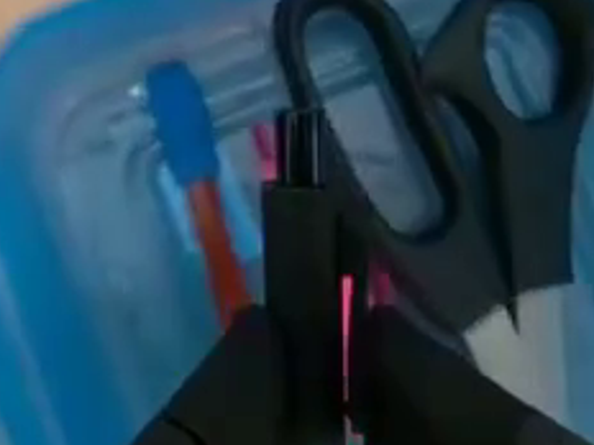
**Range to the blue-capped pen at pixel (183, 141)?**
about 0.177 meters

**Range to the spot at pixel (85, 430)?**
about 0.173 meters

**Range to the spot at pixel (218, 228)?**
about 0.176 meters

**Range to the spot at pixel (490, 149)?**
about 0.168 meters

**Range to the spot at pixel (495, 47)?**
about 0.178 meters

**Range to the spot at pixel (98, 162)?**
about 0.174 meters

